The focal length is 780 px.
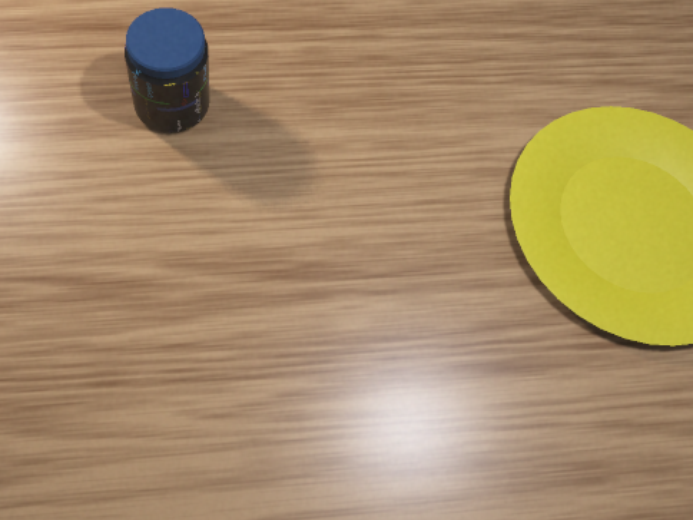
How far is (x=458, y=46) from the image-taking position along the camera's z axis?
2.836 feet

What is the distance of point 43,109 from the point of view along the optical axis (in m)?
0.762

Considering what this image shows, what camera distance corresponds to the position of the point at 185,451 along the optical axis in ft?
2.174

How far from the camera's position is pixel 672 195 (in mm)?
825

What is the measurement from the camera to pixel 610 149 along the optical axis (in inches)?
32.79

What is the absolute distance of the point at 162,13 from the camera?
2.281 feet

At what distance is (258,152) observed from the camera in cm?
77.9

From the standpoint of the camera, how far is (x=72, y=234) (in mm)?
718

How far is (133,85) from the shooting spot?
71.2cm
